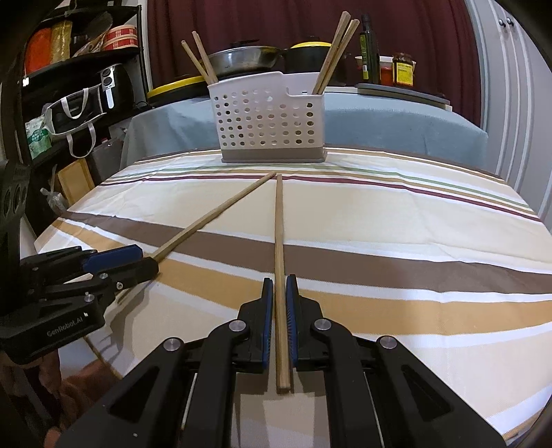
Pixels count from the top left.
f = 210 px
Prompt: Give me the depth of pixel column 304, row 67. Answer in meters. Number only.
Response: 0.525

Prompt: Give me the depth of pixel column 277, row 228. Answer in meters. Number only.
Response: 0.180

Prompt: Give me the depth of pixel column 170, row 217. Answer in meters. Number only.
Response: 0.222

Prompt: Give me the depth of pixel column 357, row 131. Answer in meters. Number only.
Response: 0.455

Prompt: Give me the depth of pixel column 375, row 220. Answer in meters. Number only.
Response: 0.181

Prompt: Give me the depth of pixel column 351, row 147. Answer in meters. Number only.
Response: 0.375

